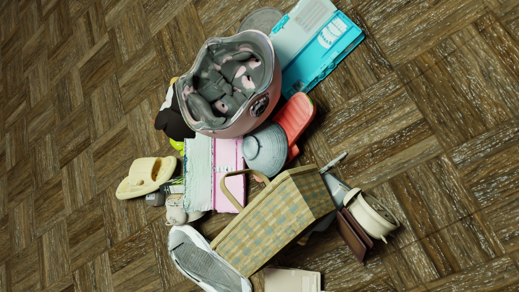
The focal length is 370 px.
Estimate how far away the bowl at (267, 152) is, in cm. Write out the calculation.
Edge pixels: (268, 120), (268, 177)
True size: about 13.1 cm
Size in the image = 177 - 120 = 57 px
Distance from the camera = focal length * true size / size in the image = 370 * 13.1 / 57 = 85.0 cm
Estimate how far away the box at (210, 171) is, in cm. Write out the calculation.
Edge pixels: (197, 132), (197, 211)
True size: about 19.4 cm
Size in the image = 211 - 132 = 79 px
Distance from the camera = focal length * true size / size in the image = 370 * 19.4 / 79 = 90.9 cm
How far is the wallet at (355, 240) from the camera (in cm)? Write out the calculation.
Edge pixels: (337, 211), (367, 252)
True size: about 9.9 cm
Size in the image = sqrt((367 - 337)^2 + (252 - 211)^2) = 51 px
Distance from the camera = focal length * true size / size in the image = 370 * 9.9 / 51 = 71.8 cm
